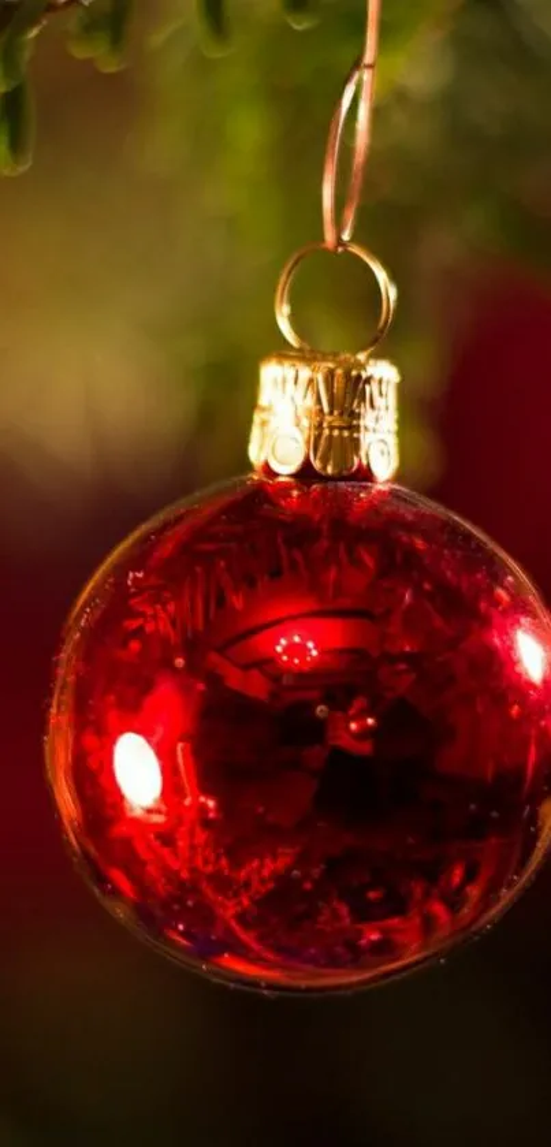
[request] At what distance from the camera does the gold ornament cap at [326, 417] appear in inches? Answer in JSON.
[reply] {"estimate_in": 9.4}
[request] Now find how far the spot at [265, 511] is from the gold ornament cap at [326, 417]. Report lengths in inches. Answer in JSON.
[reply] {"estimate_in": 0.6}
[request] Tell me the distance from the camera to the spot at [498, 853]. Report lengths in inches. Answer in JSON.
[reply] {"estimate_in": 9.0}
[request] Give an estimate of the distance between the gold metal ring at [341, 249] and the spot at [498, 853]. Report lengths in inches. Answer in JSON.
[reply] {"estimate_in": 3.0}
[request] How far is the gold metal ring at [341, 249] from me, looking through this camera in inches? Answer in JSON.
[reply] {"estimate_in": 9.9}
